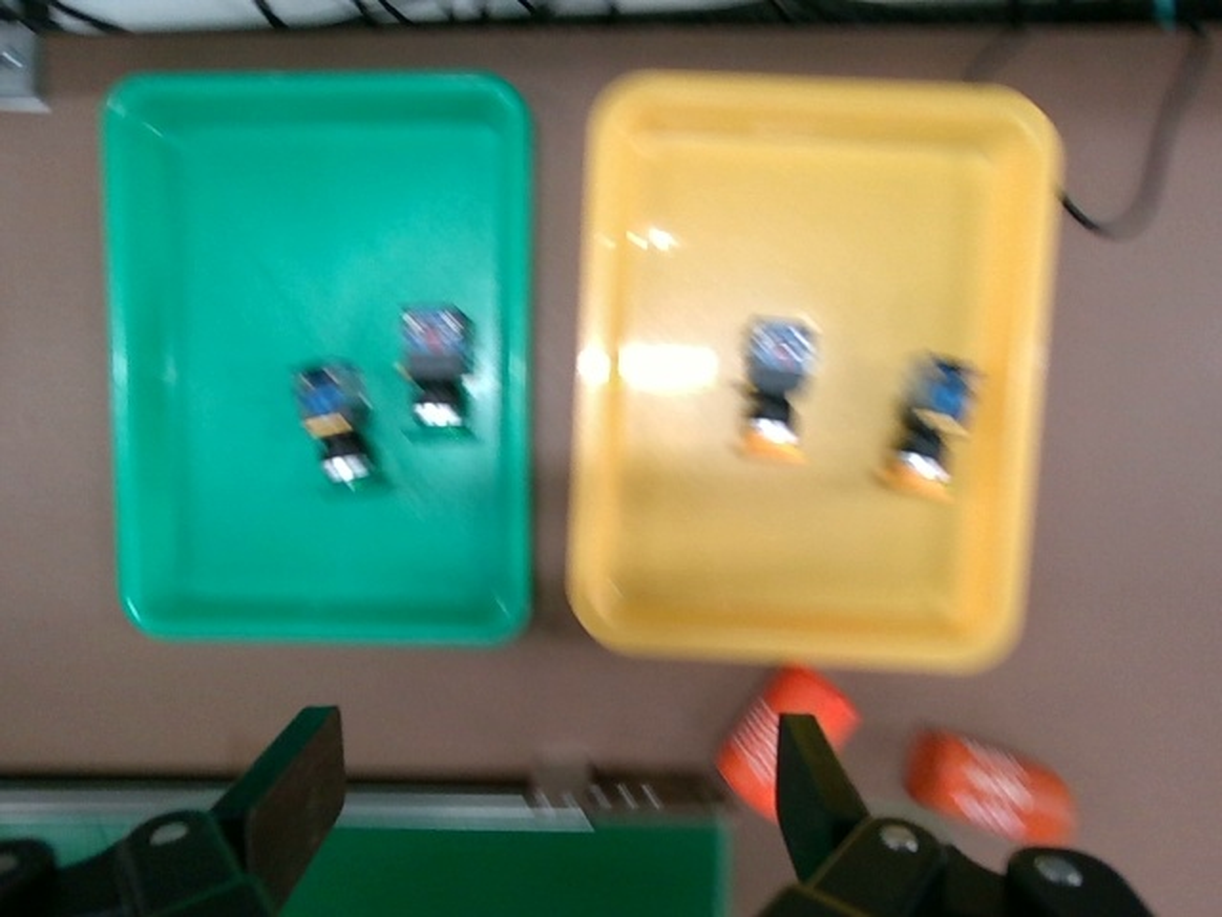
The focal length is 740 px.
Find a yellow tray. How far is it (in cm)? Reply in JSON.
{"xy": [823, 591], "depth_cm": 46.1}
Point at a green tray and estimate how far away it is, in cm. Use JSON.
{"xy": [231, 556], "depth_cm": 46.7}
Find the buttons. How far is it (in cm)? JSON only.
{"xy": [335, 421], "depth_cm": 42.4}
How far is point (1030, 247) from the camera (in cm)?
41.7
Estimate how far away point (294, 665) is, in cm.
47.3
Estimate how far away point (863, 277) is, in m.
0.447
